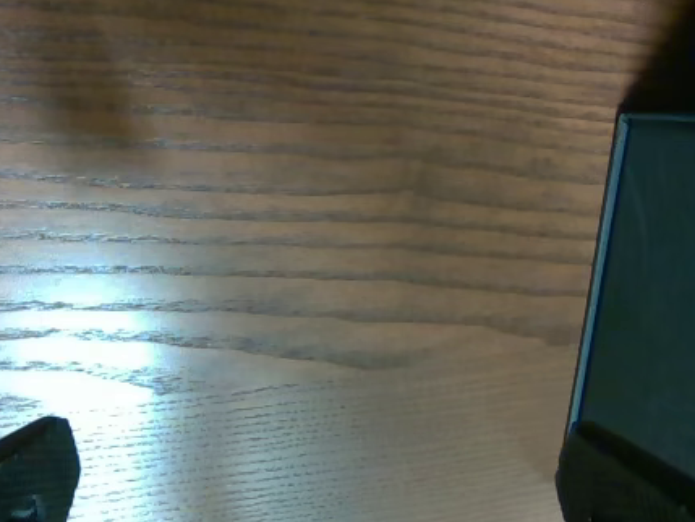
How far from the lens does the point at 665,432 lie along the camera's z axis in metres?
0.206

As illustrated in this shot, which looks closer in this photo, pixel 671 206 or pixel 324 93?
pixel 324 93

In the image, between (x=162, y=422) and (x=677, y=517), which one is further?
(x=162, y=422)

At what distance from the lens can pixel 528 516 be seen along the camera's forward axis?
0.870 ft

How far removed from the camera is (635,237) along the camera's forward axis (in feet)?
0.682

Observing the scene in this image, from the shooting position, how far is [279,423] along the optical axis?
0.660 ft

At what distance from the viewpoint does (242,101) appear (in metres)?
0.159

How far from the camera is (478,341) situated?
0.219m

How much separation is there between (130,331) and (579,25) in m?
0.187

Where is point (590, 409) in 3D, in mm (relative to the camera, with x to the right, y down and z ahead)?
(108, 66, 242)

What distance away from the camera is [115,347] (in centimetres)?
17.1

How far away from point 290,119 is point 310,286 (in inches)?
2.28

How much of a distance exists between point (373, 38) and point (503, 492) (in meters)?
0.210

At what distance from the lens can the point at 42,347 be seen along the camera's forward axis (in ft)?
0.534

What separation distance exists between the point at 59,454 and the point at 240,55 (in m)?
0.118

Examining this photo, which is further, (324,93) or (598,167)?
(598,167)

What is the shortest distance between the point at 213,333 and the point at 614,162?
0.166m

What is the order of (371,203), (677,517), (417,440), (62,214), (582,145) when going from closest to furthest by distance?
(677,517) < (62,214) < (371,203) < (582,145) < (417,440)

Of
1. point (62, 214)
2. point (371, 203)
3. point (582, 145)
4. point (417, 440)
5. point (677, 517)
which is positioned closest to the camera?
point (677, 517)

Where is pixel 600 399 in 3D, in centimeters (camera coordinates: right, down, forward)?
(11.0, 6.0, 23.6)

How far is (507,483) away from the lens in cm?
25.2

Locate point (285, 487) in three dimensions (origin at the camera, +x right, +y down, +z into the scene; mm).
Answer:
(-25, 92, 212)

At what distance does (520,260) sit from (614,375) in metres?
0.066
